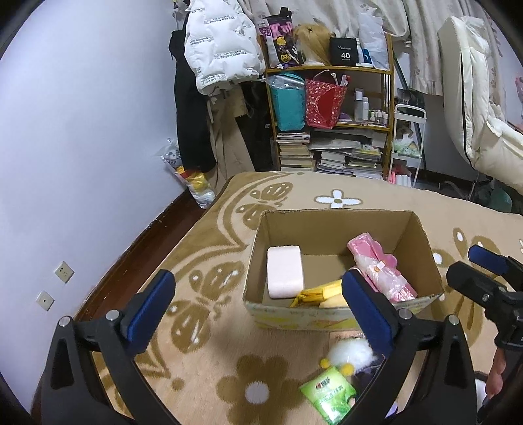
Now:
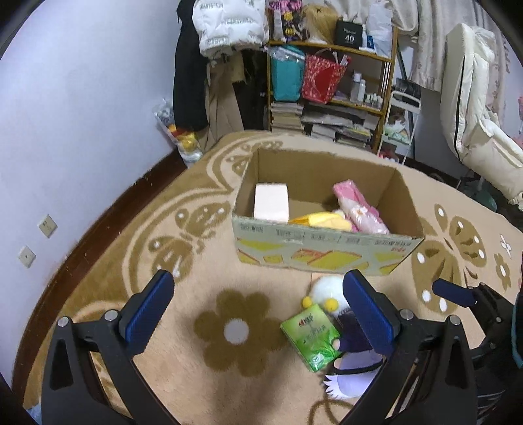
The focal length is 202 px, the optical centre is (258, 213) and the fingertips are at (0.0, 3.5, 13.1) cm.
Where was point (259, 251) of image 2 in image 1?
[275, 322]
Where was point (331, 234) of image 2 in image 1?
[345, 311]
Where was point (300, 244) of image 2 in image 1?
[315, 317]
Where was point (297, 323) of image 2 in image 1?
[315, 387]
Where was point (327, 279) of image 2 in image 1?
[344, 345]
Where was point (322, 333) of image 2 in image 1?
[338, 393]
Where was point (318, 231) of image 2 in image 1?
[332, 310]
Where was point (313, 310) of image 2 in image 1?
[330, 372]
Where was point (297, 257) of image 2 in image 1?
[313, 325]
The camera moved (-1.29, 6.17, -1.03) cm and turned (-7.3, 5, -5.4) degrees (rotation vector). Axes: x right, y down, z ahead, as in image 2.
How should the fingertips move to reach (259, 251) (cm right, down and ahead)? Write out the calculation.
In image 1: (275, 322)
Lens distortion: too large to triangulate
Estimated depth ~ 26.0 cm
Right of the camera = (x - centre x) * depth / focal length = (259 - 258) * 26.0 / 202 = 0.1 cm
Down from the camera = (y - centre y) * depth / focal length = (251 - 213) * 26.0 / 202 = 4.9 cm
From the fingertips = (right, down, depth) - fingertips = (0.1, 4.9, 26.0) - (0.0, 3.5, 13.1) = (0.1, 1.4, 12.9) cm
Would the fingertips close on that exact spot? no
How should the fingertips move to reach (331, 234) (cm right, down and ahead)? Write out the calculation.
In image 1: (345, 311)
Lens distortion: too large to triangulate
Estimated depth ~ 20.4 cm
Right of the camera ~ 7.8 cm
Down from the camera ~ 2.2 cm
From the fingertips = (right, down, depth) - fingertips = (7.8, 2.2, 20.4) - (0.0, 3.5, 13.1) = (7.8, -1.3, 7.3) cm
Would the fingertips close on that exact spot? no
